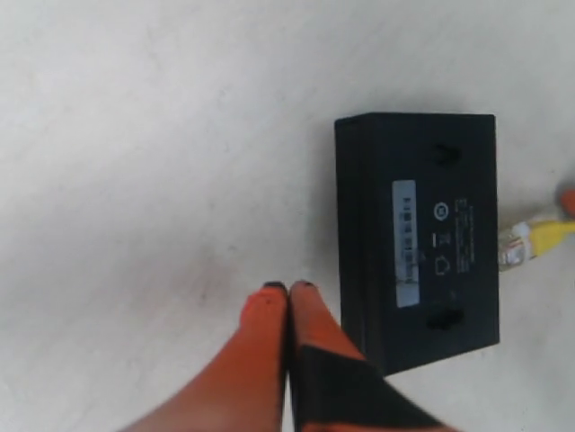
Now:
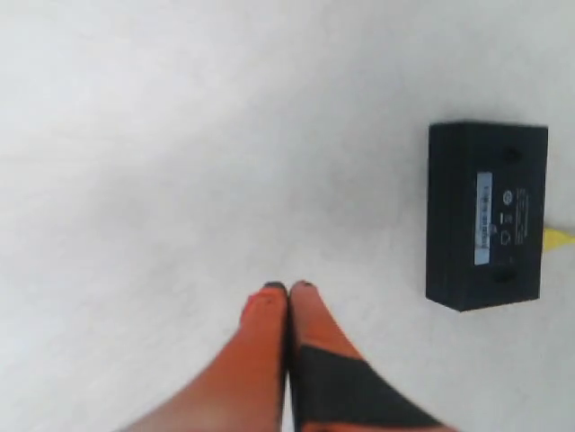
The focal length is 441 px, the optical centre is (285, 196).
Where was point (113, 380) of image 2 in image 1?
out of view
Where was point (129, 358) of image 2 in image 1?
out of view
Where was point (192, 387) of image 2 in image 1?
on the gripper
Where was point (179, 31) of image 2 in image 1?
out of view
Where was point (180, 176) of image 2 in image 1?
out of view
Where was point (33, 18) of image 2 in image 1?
out of view
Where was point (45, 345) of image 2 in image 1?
out of view
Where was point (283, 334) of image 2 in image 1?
on the gripper
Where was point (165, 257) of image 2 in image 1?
out of view
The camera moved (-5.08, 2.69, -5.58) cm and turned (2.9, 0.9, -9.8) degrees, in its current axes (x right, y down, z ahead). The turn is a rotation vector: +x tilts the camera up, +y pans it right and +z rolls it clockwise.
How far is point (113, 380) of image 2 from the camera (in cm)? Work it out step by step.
In image 1: out of view, so can't triangulate
Estimated depth ≈ 15.7 cm
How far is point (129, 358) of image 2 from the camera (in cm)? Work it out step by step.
In image 1: out of view, so can't triangulate
Estimated depth ≈ 15.8 cm
